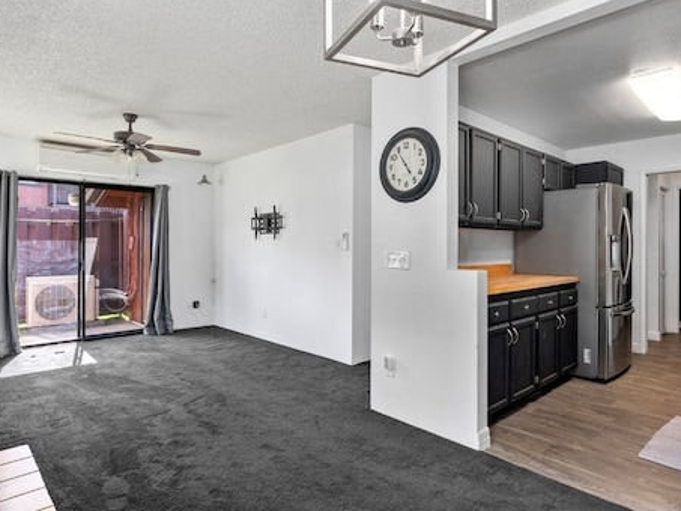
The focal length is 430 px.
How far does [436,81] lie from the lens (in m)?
2.79

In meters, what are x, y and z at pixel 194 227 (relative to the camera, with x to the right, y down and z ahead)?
(-2.24, -0.43, 6.58)

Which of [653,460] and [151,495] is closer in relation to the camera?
[151,495]

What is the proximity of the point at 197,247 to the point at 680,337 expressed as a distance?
271 inches

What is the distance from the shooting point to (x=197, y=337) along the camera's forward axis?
589 cm

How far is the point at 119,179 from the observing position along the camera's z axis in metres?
5.82

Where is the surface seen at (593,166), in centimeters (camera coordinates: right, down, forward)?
(272, -97, 476)

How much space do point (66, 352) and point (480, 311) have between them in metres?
4.71

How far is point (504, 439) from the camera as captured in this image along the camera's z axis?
2846mm

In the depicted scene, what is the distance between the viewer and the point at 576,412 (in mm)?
3311

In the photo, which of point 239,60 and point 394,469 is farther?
point 239,60

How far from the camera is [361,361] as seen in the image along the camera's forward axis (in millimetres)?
4637

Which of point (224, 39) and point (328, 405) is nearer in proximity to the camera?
point (224, 39)

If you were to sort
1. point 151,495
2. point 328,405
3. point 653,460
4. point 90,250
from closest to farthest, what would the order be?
1. point 151,495
2. point 653,460
3. point 328,405
4. point 90,250

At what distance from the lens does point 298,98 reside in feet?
12.2

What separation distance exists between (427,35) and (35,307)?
18.5ft

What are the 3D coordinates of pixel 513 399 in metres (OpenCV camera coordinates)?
(1.25, 1.04, 3.24)

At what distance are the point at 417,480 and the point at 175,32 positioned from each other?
2882 millimetres

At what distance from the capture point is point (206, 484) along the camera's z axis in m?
2.28

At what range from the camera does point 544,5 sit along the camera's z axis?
228 cm

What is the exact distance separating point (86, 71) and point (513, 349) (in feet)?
12.2

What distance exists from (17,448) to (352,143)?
3713mm

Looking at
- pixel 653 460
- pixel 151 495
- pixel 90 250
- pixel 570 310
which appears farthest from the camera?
pixel 90 250
